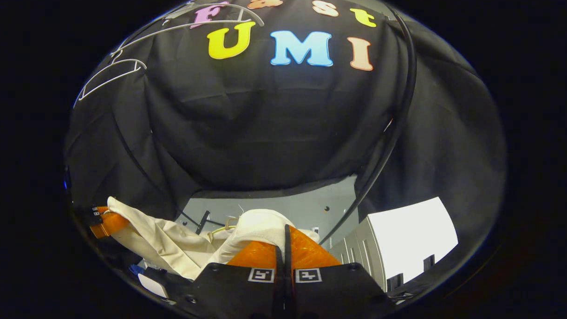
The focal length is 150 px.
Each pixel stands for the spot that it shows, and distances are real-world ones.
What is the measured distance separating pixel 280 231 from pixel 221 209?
3.574 feet

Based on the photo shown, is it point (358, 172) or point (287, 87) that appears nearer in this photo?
point (287, 87)

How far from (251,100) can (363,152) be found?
3.047ft

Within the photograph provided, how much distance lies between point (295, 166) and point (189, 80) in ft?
3.24

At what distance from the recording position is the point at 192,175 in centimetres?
102.9

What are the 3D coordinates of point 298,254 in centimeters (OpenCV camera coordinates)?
(1.0, 7.6, 8.5)

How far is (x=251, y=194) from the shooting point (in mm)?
1191

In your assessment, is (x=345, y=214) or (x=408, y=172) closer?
(x=345, y=214)

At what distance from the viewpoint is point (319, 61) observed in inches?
25.50

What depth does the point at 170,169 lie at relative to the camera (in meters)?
0.91

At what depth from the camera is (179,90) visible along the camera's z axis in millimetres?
645

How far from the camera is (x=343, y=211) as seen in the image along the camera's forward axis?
3.459ft

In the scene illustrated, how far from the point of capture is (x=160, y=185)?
0.83m

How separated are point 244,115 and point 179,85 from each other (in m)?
0.50

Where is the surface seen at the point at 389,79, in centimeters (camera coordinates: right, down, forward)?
(69.5, -61.1, 65.2)

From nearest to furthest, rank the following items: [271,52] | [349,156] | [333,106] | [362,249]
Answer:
[362,249] < [271,52] < [333,106] < [349,156]

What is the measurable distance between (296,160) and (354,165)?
517 millimetres

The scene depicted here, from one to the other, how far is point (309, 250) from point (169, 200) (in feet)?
4.16

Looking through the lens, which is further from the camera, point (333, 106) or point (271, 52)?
point (333, 106)

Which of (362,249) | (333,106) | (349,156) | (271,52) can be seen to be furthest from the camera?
(349,156)

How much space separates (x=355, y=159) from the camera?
3.645 ft

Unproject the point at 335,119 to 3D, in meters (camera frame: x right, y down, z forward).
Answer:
(0.331, -0.292, 0.873)

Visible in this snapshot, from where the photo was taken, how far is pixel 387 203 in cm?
87.3
